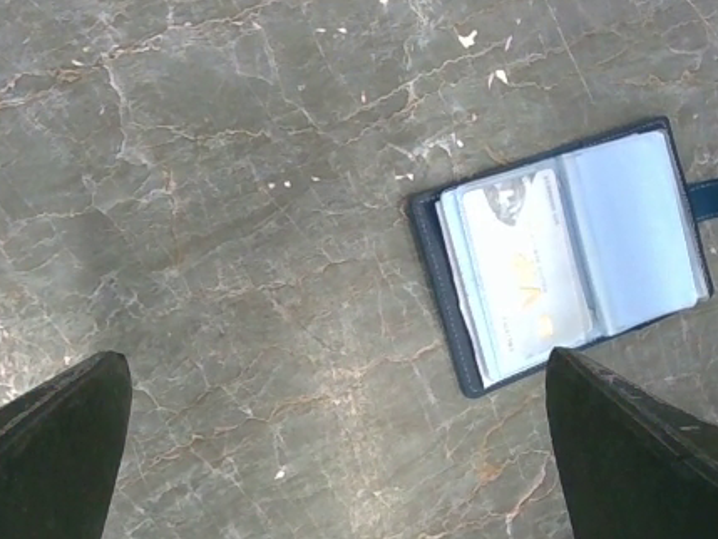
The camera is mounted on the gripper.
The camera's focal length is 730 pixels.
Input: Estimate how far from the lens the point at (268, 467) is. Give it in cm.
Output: about 32.7 centimeters
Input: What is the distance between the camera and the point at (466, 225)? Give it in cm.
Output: about 34.6 centimeters
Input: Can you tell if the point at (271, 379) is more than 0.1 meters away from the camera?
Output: yes
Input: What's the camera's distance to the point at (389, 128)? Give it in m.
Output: about 0.346 meters
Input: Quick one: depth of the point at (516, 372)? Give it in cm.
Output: about 36.0 centimeters
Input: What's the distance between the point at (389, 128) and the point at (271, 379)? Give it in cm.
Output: about 13.0 centimeters
